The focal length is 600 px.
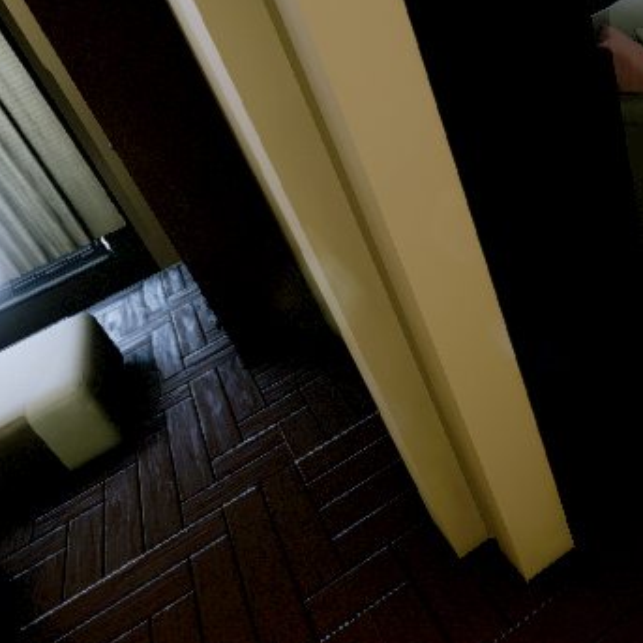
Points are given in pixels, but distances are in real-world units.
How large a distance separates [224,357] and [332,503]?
1356 millimetres

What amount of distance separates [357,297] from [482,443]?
404 mm

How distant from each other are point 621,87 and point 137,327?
10.1 feet

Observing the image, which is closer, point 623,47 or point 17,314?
point 623,47

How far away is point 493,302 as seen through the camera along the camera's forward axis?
1105 mm

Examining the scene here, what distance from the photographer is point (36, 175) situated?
4.21 meters

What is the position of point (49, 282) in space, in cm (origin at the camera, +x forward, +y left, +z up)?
(458, 185, 28)

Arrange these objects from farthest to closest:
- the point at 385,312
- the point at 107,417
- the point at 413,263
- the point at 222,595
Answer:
the point at 107,417
the point at 222,595
the point at 385,312
the point at 413,263

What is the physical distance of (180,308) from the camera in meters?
3.97

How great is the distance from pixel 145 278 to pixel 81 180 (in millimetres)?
826

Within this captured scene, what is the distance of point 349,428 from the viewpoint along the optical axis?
226cm

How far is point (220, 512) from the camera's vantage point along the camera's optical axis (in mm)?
2185

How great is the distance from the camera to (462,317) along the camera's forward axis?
110 centimetres

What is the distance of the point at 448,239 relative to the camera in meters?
1.03

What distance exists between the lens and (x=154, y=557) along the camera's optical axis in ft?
7.04

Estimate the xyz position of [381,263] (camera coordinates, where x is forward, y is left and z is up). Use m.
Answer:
(1.20, -0.13, 0.12)

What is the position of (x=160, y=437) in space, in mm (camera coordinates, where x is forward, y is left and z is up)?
(2772, 671, -502)

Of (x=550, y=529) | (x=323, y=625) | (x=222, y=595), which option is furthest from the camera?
(x=222, y=595)

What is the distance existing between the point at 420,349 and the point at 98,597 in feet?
4.99

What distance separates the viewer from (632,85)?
80.4 inches

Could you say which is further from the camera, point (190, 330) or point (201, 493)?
point (190, 330)

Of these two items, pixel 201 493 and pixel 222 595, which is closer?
pixel 222 595

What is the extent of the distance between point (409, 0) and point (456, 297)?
0.50 meters
